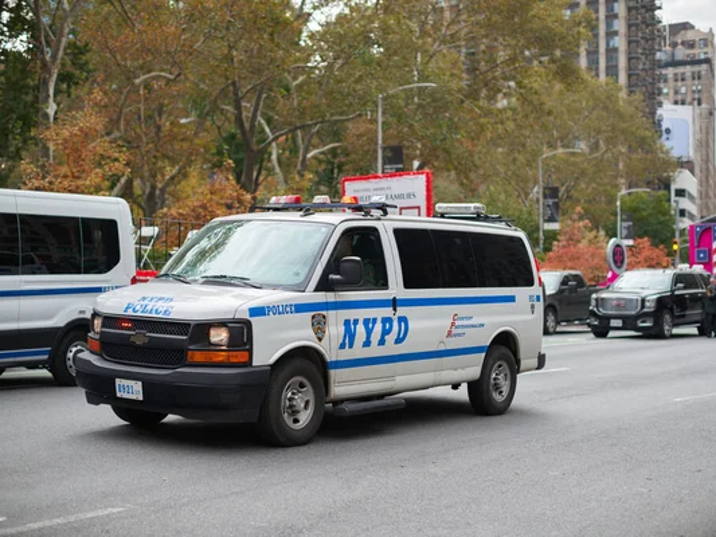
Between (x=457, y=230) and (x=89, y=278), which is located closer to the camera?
(x=457, y=230)

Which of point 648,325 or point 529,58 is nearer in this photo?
point 648,325

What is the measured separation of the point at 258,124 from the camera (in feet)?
160

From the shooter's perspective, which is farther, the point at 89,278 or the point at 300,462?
the point at 89,278

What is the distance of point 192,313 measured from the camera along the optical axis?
28.3 ft

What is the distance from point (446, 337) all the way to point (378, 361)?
115 centimetres

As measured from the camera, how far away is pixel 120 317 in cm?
908

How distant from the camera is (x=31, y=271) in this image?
511 inches

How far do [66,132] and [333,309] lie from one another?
19659 millimetres

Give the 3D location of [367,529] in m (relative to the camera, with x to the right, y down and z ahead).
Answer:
(0.06, 1.59, 6.50)

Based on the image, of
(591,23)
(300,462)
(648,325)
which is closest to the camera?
(300,462)

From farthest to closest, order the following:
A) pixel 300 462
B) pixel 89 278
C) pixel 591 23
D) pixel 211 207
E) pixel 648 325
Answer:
pixel 591 23 → pixel 211 207 → pixel 648 325 → pixel 89 278 → pixel 300 462

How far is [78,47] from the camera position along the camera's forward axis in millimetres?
34429

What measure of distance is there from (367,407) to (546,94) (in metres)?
72.6

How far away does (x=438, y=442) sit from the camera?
9886mm

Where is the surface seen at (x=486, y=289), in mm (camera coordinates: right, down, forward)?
(1397, 226, 11584)

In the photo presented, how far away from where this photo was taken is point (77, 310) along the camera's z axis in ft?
44.2

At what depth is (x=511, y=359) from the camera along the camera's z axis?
39.3 ft

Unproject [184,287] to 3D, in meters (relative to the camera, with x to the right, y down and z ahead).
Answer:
(-1.50, 0.17, 9.27)

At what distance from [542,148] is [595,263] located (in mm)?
16266

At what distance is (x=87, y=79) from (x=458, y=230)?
2752 centimetres

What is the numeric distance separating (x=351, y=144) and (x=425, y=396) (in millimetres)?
34302

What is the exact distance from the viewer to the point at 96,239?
13774mm
